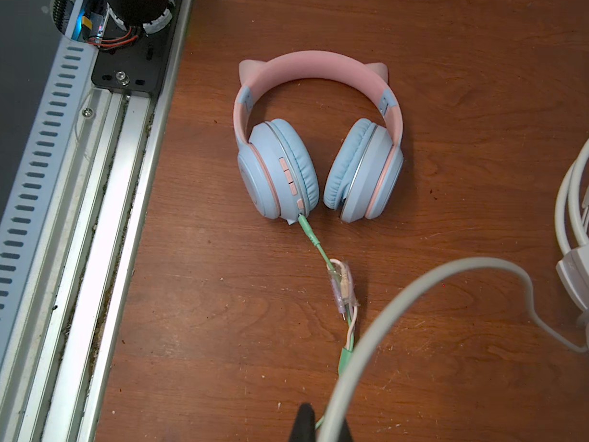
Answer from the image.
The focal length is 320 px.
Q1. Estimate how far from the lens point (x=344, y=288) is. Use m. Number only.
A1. 0.286

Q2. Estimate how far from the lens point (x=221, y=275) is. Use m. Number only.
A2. 0.327

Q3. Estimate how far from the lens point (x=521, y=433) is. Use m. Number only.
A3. 0.284

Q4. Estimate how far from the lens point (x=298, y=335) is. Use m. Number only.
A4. 0.311

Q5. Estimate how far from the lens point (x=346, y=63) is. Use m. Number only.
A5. 0.358

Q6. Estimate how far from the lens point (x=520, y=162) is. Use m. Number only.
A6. 0.356

